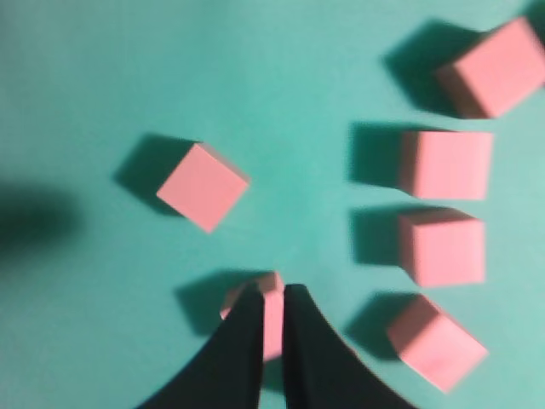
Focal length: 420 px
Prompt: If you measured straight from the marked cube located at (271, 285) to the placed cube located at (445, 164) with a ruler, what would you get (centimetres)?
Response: Around 10.2 cm.

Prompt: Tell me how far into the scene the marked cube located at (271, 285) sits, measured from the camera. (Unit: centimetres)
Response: Around 21.2 cm.

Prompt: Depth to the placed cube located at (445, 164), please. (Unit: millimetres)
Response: Around 188 mm.

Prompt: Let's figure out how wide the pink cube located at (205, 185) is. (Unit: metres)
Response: Around 0.031 m.

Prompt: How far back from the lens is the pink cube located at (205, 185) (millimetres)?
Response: Around 195 mm.

